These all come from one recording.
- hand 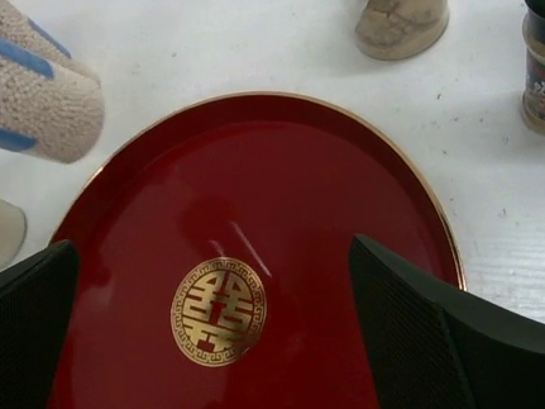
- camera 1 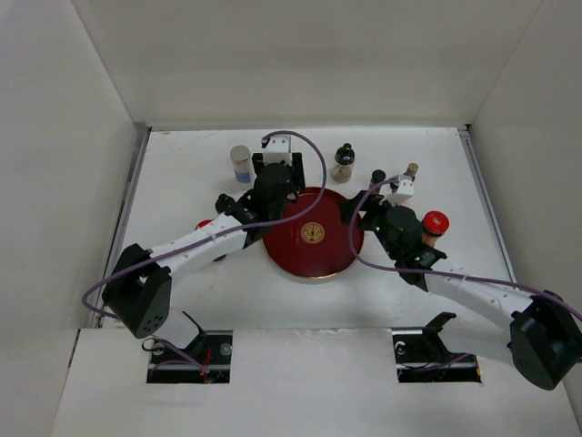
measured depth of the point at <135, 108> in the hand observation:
43 centimeters
